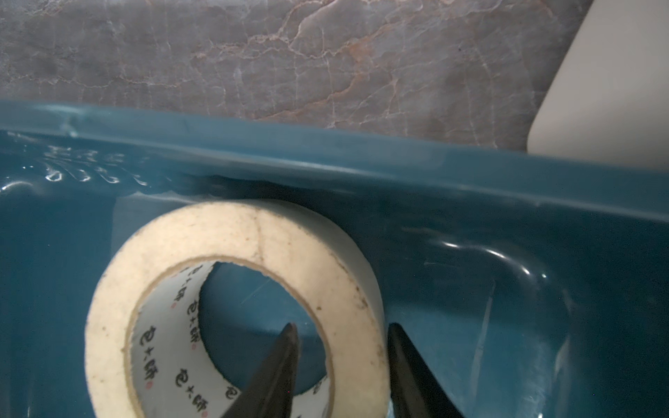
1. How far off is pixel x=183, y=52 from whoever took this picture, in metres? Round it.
0.14 metres.
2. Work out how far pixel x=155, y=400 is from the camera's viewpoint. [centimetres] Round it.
10 centimetres.
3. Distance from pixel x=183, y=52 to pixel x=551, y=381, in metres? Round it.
0.24 metres.
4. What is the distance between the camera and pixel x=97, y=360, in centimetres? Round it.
9 centimetres.
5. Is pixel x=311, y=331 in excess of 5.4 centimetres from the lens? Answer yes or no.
Yes.
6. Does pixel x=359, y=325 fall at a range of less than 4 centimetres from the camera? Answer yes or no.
No.
